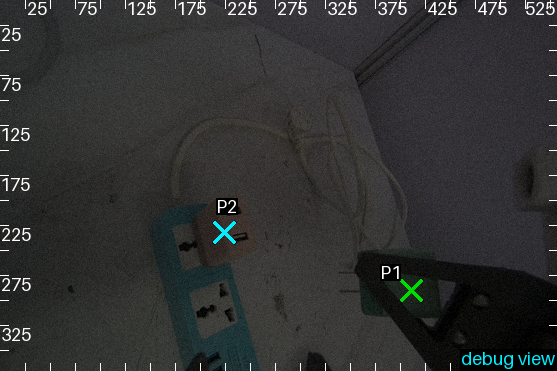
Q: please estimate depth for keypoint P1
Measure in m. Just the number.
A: 0.159
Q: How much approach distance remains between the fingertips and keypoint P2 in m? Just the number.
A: 0.091
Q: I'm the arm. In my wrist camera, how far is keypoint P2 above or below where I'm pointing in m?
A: 0.005 up
